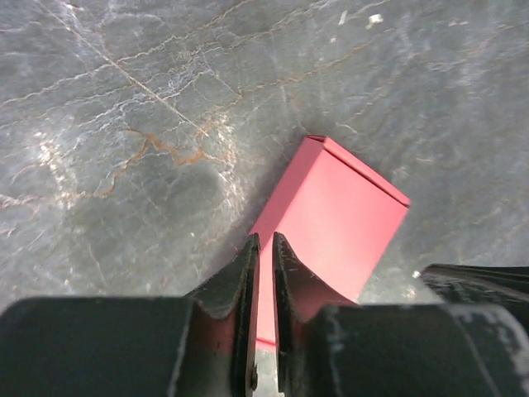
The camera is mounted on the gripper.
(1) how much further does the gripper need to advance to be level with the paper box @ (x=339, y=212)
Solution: Roughly 3.8 centimetres
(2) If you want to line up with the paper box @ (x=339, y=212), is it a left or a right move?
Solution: Right
